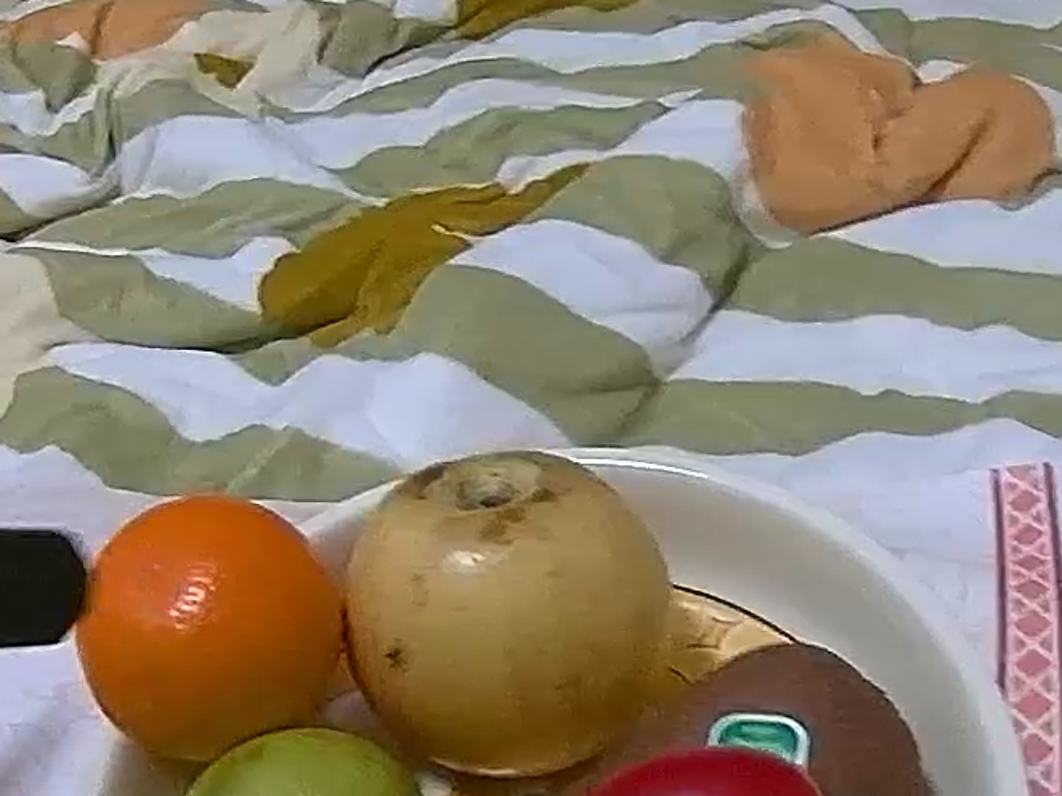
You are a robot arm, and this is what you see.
Ranking the white bowl near column 740, row 543 and the pale fruit near column 509, row 592 by depth, the farther comes out as the white bowl.
To grasp the pale fruit near column 509, row 592, the gripper must open about seven centimetres.
